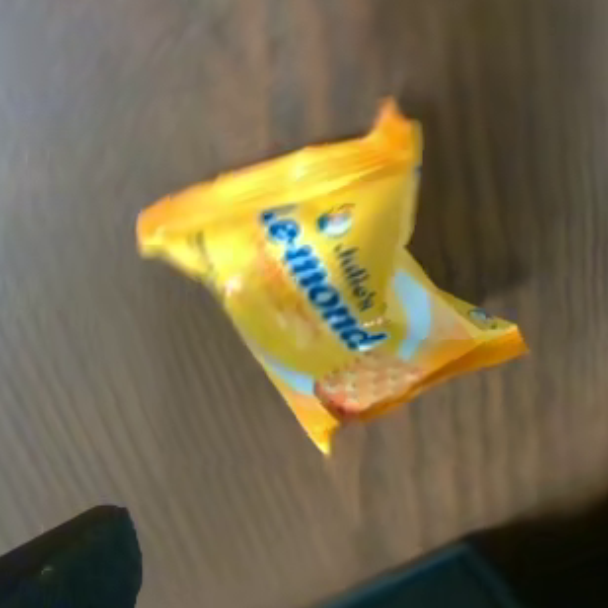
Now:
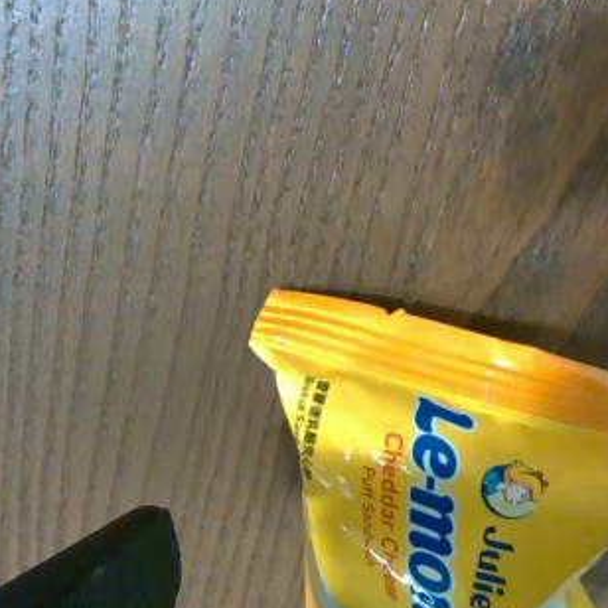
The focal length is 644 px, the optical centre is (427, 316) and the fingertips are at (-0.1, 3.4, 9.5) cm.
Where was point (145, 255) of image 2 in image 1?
[42, 240]
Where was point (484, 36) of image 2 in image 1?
out of view
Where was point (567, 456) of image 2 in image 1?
[357, 186]
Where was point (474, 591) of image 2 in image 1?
[352, 287]
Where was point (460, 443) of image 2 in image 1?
[295, 215]
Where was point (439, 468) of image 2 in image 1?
[291, 233]
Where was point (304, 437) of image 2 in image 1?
[206, 268]
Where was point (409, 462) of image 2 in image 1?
[272, 241]
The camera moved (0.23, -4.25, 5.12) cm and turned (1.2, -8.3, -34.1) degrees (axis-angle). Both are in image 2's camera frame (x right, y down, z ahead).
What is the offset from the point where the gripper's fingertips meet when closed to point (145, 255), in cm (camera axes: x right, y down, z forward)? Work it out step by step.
In image 1: (42, 240)
Lens distortion: small
With the camera's turn undone = (42, 240) rotated by (-1.2, 8.3, 34.1) degrees = (251, 94)
Shift in y = 94 − 255 = -161 px
Pixels from centre = 94 − 316 = -222 px
Depth = (focal length × move down − pixels from centre × move ahead) / shift = (644 × (-4.25) − (-222) × 5.12) / (-161) = (-2737 − (-1136.64)) / (-161) = -1600.36 / (-161) = 9.9 cm
Right of the camera = (x − centre x) × depth / focal length = (145 − 427) × 9.9 / 644 = -4.3 cm
Down from the camera = (y − centre y) × depth / focal length = (255 − 316) × 9.9 / 644 = -0.9 cm
Offset = (right, down, depth) − fingertips = (-4.3, -0.9, 9.9) − (-0.1, 3.4, 9.5) = (-4.2, -4.3, 0.4) cm
If I closed now, would that point be between the fingertips? no
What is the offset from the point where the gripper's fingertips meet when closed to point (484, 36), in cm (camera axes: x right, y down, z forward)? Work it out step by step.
In image 1: out of view, so can't triangulate
Estimated depth ≈ 8.7 cm
Right of the camera = (x − centre x) × depth / focal length = (484 − 427) × 8.7 / 644 = 0.8 cm
Down from the camera = (y − centre y) × depth / focal length = (36 − 316) × 8.7 / 644 = -3.8 cm
Offset = (right, down, depth) − fingertips = (0.8, -3.8, 8.7) − (-0.1, 3.4, 9.5) = (0.9, -7.2, -0.8) cm
If I closed now, would that point be between the fingertips? no
